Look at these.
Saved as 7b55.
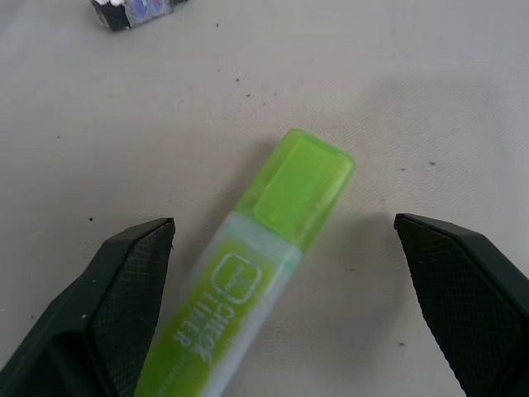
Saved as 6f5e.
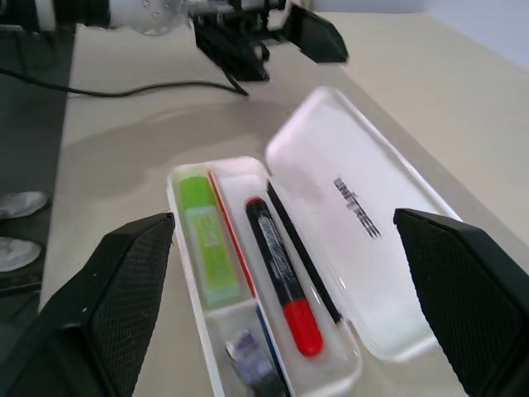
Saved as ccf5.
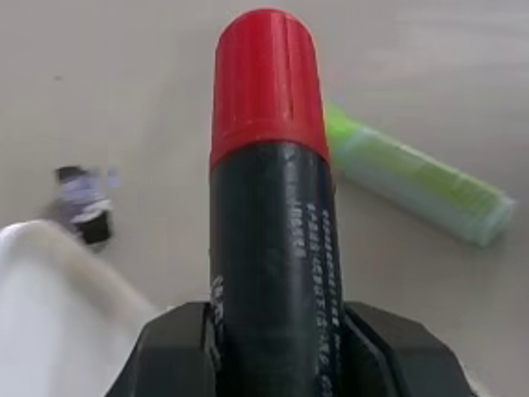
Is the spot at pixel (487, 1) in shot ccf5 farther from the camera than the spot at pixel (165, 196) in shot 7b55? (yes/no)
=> yes
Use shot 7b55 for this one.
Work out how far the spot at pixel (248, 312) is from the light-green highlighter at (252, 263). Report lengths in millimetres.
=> ~12 mm
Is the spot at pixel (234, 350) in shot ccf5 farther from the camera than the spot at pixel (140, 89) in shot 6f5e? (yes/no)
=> no
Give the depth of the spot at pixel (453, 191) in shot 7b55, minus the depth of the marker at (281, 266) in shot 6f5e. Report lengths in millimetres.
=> -117 mm
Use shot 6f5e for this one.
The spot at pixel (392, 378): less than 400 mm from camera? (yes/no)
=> yes
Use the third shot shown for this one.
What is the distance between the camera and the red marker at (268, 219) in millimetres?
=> ~97 mm
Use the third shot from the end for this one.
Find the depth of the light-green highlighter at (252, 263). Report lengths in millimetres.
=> ~86 mm
